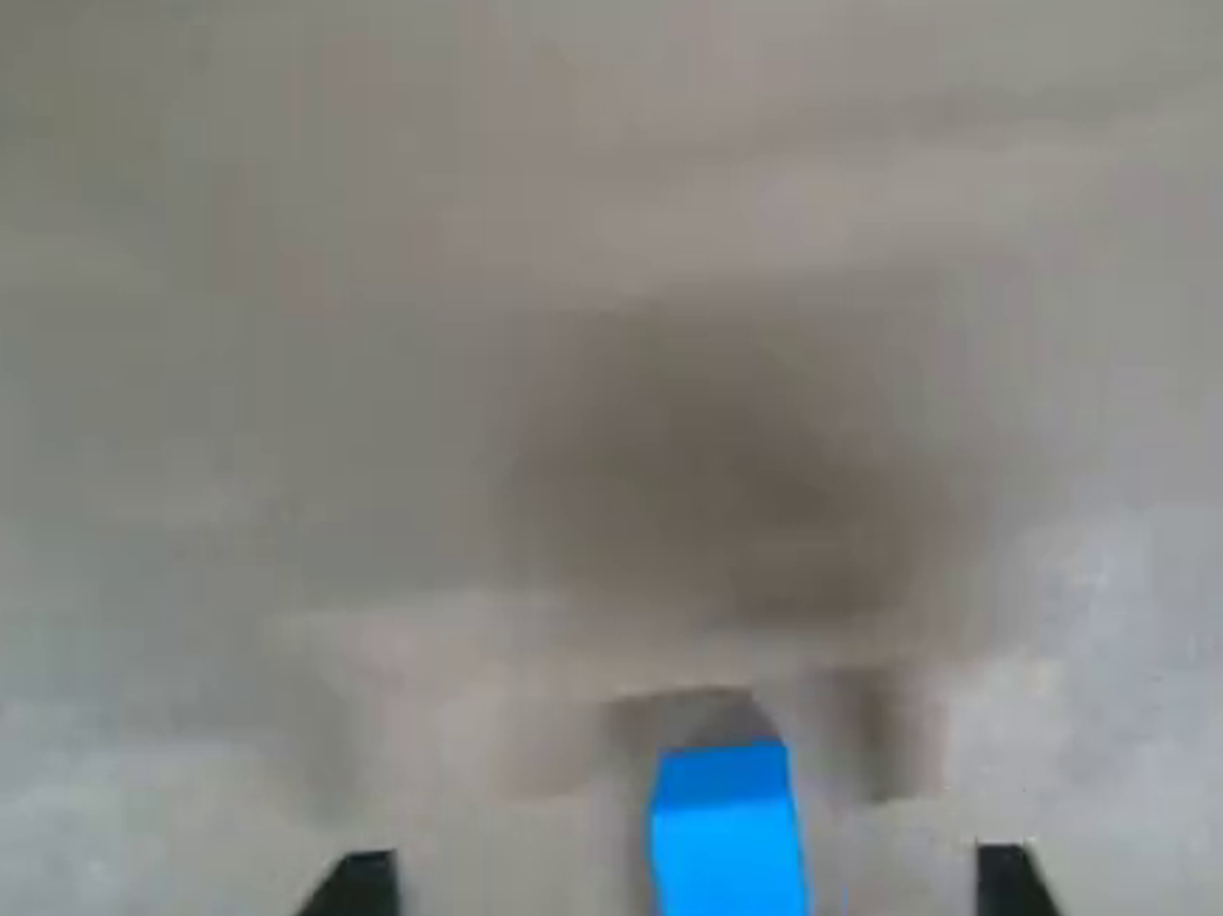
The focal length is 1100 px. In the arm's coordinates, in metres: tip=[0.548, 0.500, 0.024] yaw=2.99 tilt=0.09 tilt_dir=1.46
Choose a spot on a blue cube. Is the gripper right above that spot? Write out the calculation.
Blue cube: at (731, 914)
Where the gripper would land: (696, 863)
Offset right in the image ≈ 0.006 m
Offset up in the image ≈ 0.000 m
Image right, in the arm's axes = (cos(yaw), sin(yaw)) = (cos(2.99), sin(2.99)) = (-0.989, 0.151)
Image up, in the arm's axes = (-sin(yaw), cos(yaw)) = (-0.151, -0.989)
Move = offset right × image right + offset up × image up = 0.006 × (-0.989, 0.151) + 0.000 × (-0.151, -0.989) = (-0.006, 0.001) m
Target = tip + move = (0.548, 0.500) + (-0.006, 0.001) = (0.542, 0.501) m
Distance to move = √((-0.006)² + 0.001²) = 0.006 m
Lined up (within 0.02 m)? 0.006 < 0.02, so yes
